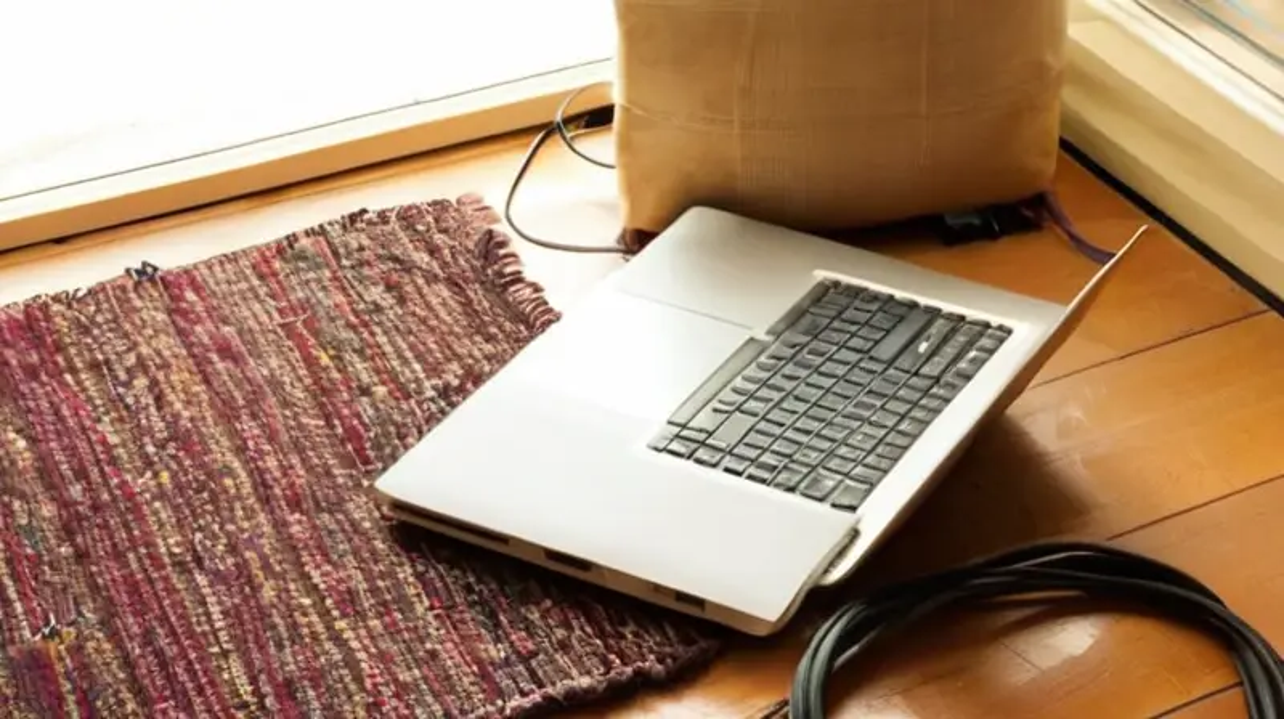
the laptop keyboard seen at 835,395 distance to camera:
1.5 m.
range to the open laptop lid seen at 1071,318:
1.4 m.
